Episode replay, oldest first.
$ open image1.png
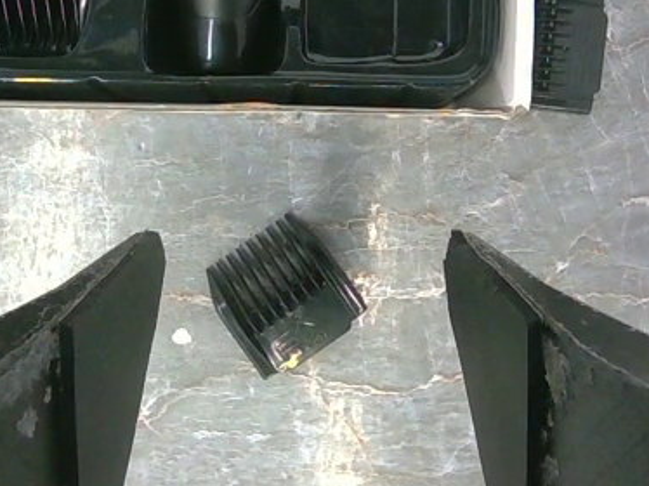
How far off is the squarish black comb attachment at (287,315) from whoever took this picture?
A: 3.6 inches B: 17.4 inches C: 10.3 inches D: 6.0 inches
C
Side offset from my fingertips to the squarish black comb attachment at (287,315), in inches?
left 0.3 inches
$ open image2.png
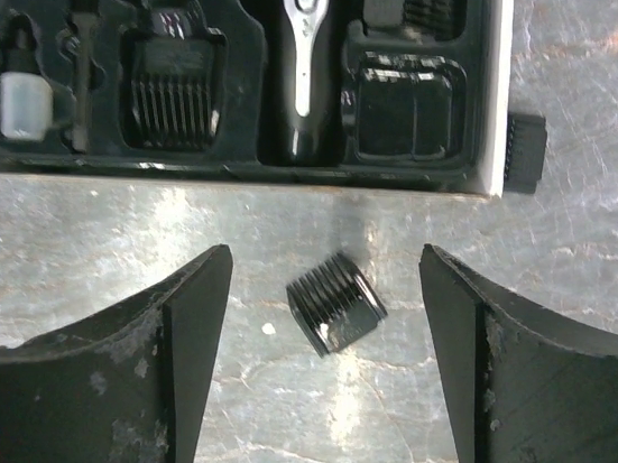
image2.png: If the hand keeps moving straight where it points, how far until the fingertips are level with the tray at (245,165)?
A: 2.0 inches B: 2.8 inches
B
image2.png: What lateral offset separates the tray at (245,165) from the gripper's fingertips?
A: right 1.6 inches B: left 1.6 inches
B
